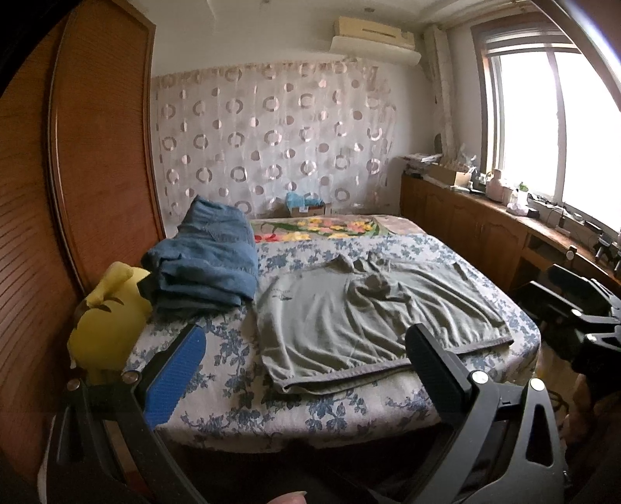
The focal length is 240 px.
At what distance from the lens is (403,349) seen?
275mm

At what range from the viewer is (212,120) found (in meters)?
1.65

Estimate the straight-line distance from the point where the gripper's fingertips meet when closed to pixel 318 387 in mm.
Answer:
147

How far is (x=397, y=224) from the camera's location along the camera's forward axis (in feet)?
4.66

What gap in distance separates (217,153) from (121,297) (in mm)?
1677

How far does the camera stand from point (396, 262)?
19.17 inches

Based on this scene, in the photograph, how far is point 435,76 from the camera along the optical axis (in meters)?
1.46

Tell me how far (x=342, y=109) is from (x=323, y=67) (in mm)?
437

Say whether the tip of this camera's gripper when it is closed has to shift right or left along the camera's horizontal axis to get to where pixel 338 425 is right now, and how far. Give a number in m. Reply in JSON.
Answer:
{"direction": "right", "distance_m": 0.034}

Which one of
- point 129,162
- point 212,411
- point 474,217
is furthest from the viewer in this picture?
point 474,217

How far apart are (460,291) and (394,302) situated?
5.73 inches

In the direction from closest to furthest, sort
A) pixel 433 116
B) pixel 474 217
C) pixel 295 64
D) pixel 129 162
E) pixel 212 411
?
pixel 212 411 < pixel 129 162 < pixel 474 217 < pixel 295 64 < pixel 433 116

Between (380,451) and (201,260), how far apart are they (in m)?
0.34

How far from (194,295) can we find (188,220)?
0.21 m

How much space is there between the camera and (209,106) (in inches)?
62.66

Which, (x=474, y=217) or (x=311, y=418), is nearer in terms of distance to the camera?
(x=311, y=418)

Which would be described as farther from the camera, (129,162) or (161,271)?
(129,162)

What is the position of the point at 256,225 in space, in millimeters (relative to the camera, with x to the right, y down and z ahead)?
(-276, -216, 1351)

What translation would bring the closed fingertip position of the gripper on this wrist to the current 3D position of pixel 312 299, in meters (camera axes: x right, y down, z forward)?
(0.013, 0.026, 0.257)

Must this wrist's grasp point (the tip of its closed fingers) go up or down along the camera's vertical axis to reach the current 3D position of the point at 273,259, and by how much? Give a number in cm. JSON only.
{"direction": "up", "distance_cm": 4.1}

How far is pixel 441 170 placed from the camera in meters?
1.62

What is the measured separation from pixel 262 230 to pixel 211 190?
3.253 ft

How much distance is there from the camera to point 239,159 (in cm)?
184.9

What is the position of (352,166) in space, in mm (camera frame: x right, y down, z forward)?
(433, -860, 2009)

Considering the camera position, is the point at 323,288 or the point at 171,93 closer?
the point at 323,288

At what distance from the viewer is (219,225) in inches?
18.40

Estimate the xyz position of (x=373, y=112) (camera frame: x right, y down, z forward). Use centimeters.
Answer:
(61.5, -134.4, 178.4)
